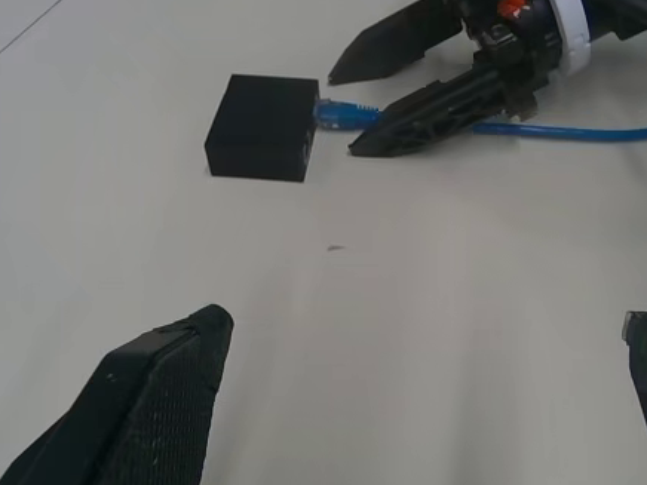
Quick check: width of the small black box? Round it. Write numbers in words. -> five centimetres
